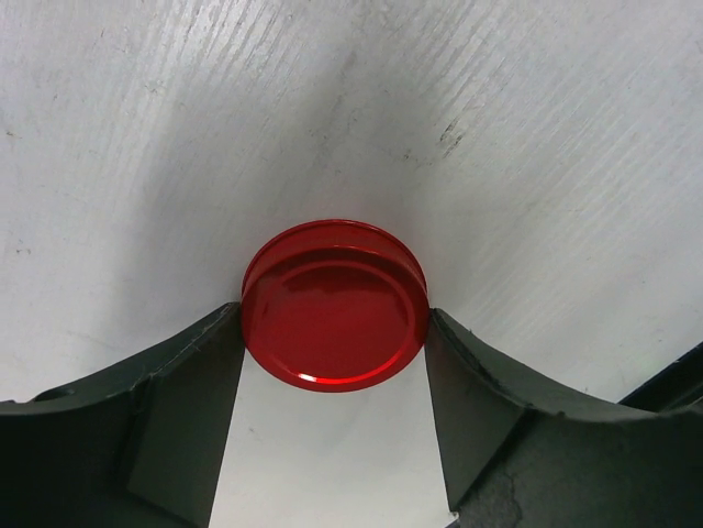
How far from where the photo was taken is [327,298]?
13.3 centimetres

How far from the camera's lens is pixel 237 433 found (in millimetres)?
188

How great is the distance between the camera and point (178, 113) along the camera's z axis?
0.116 m

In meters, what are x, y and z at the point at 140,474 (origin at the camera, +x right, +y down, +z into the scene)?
(-0.037, 0.037, 0.077)

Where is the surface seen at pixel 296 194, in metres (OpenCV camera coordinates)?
(-0.016, -0.022, 0.130)

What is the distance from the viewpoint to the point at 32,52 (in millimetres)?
107

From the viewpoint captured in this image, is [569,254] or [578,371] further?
[578,371]

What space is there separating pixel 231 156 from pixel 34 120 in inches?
2.07

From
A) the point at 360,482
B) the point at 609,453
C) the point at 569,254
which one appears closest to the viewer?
the point at 609,453

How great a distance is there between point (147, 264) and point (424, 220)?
0.298 feet

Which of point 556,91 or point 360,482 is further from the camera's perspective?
point 360,482

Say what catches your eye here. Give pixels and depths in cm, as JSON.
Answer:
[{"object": "red round lid", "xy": [335, 306], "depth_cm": 13.5}]

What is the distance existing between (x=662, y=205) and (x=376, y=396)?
12.3 cm

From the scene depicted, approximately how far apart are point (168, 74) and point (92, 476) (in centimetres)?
9.4

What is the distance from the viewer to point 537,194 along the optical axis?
13.3 cm

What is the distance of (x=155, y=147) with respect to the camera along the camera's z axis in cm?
12.1

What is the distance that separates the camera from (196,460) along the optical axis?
10.4 centimetres

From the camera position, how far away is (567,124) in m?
0.122
